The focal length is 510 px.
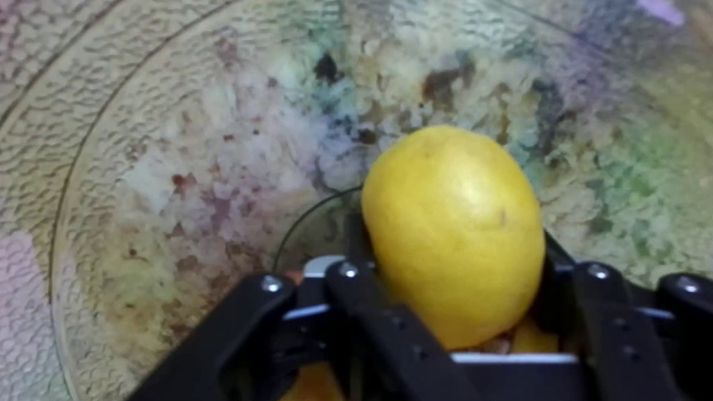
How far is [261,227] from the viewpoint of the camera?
0.661 ft

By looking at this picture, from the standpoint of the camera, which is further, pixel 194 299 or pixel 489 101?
pixel 194 299

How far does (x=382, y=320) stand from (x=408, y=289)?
41 mm

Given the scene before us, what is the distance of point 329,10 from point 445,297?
0.340 feet

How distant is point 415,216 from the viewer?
13.6 centimetres

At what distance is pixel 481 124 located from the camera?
186 mm

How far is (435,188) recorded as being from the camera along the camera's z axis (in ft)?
0.448

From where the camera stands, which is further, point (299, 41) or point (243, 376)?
point (299, 41)

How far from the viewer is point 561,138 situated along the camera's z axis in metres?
0.188

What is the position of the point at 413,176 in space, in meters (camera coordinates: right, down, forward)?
(0.016, -0.007, 0.141)

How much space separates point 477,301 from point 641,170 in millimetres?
103

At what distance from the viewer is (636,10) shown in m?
0.174

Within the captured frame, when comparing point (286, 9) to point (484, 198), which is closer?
point (484, 198)

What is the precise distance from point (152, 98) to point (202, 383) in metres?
0.128

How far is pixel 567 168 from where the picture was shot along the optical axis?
192mm

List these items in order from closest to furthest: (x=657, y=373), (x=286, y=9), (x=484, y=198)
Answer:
(x=657, y=373), (x=484, y=198), (x=286, y=9)

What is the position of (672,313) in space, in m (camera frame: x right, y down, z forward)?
(0.072, 0.026, 0.116)

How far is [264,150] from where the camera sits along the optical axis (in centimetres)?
19.0

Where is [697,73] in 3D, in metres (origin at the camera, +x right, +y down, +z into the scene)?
(0.121, -0.045, 0.181)

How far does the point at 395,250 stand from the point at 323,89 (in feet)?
0.239

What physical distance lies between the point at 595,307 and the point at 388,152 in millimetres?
75

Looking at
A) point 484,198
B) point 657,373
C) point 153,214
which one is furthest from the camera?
point 153,214

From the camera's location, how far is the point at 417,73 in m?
0.180
